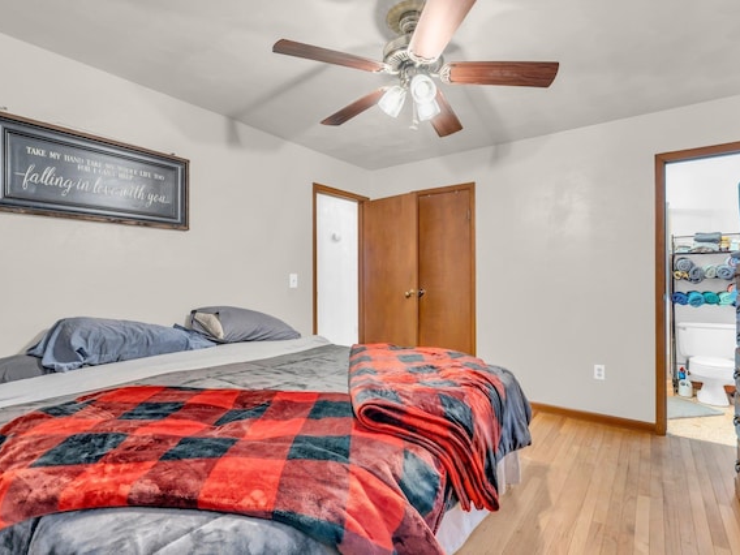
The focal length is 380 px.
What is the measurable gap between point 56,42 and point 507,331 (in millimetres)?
3558

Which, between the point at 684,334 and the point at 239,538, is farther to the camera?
the point at 684,334

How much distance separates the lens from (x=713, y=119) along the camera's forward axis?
98.3 inches

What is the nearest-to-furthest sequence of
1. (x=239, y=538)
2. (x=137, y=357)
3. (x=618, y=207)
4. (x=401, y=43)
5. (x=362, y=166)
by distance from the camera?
(x=239, y=538) < (x=401, y=43) < (x=137, y=357) < (x=618, y=207) < (x=362, y=166)

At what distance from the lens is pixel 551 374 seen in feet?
10.3

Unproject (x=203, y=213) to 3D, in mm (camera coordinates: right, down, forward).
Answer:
(-1166, -456, 2749)

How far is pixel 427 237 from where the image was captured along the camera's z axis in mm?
3891

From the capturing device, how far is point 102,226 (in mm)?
2281

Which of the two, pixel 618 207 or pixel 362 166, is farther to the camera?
pixel 362 166

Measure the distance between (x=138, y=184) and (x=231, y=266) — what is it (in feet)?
2.58

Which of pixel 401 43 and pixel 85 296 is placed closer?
pixel 401 43

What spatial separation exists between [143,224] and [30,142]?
63 centimetres

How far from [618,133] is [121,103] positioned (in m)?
3.44

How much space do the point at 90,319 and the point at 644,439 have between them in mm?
3538

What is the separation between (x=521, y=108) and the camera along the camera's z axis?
2.68 metres

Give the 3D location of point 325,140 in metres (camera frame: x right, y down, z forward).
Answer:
(-0.38, -1.20, 3.35)

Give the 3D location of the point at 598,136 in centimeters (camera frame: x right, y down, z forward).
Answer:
(181, -112, 292)

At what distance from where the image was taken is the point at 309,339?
2529mm

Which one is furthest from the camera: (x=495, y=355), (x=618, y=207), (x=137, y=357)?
(x=495, y=355)

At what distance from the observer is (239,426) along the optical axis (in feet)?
3.45

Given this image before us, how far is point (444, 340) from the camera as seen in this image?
148 inches

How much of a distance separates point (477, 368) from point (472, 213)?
221cm

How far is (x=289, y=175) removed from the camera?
336 centimetres
